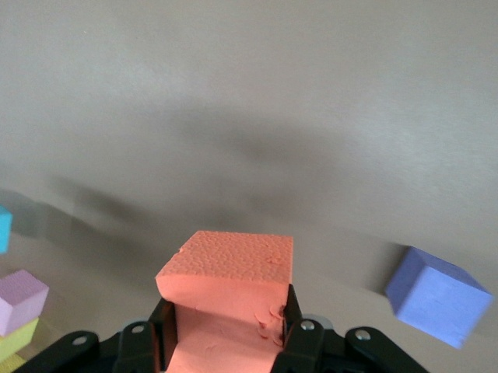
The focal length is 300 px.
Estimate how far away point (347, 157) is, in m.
0.34
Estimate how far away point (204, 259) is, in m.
0.14
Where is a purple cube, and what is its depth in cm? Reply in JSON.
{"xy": [434, 297], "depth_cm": 28.0}
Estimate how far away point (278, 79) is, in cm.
34.6
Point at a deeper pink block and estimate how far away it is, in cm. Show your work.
Location: (23, 293)
Edges: (24, 270), (24, 324)
Span in pixels = 324 - 270 = 54 px
Physical span ≈ 8.5 cm
Depth = focal length × physical span / span in pixels = 300 × 8.5 / 54 = 47.2 cm
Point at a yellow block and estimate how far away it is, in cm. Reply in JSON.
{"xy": [19, 338], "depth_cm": 50.3}
